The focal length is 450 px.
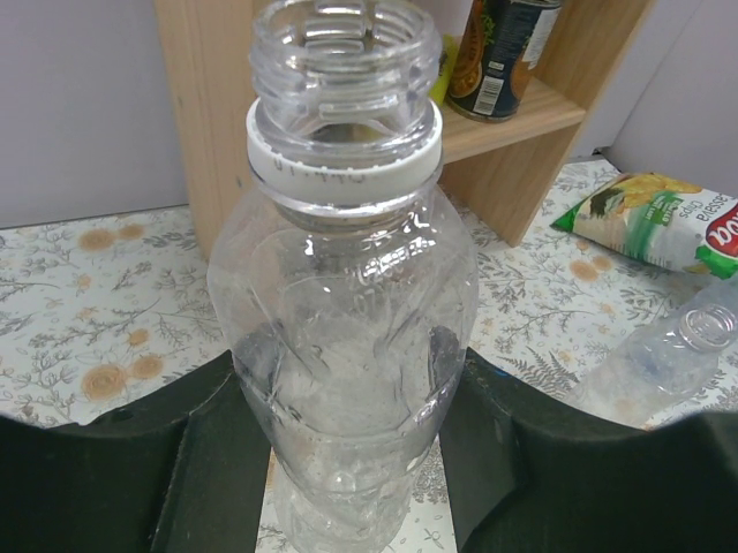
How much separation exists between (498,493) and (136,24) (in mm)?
542

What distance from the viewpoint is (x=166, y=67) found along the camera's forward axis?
16.02 inches

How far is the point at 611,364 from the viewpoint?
15.06 inches

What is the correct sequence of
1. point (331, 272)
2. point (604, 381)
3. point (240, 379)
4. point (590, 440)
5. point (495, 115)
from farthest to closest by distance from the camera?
point (495, 115), point (604, 381), point (240, 379), point (331, 272), point (590, 440)

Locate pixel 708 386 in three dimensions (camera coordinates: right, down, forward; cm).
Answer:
(41.7, 12.7, 53.4)

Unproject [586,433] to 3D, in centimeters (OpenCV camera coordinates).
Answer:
(3.2, 2.1, 6.3)

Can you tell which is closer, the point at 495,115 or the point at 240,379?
the point at 240,379

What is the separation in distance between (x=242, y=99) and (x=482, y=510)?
0.264 meters

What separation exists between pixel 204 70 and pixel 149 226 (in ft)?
1.038

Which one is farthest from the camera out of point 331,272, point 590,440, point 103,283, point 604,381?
point 103,283

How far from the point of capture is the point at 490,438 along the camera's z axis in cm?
7.8

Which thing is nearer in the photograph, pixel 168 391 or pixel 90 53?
pixel 168 391

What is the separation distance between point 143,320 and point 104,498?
1.577 ft

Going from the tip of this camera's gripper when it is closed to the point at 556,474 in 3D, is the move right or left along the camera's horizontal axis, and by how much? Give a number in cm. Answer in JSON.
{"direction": "right", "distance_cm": 2.4}

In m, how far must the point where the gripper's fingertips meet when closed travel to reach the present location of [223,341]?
0.370

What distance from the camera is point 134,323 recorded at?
19.07 inches

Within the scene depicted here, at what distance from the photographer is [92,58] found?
0.461 metres

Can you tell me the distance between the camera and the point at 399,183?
0.236 ft

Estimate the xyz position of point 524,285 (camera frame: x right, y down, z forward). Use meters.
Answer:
(0.219, 0.006, 0.602)

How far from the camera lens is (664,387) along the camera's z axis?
0.355 m

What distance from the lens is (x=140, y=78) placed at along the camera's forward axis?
0.492 metres

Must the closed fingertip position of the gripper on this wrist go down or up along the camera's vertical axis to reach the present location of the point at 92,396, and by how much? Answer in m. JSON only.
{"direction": "down", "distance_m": 0.093}

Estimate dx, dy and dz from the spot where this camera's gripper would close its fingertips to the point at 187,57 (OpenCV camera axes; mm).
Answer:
(-131, -190, 194)

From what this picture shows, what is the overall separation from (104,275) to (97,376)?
13.3 centimetres

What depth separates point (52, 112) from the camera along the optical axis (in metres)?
0.486

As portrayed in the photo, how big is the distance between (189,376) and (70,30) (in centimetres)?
49.7

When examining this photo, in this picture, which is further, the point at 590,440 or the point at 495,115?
the point at 495,115
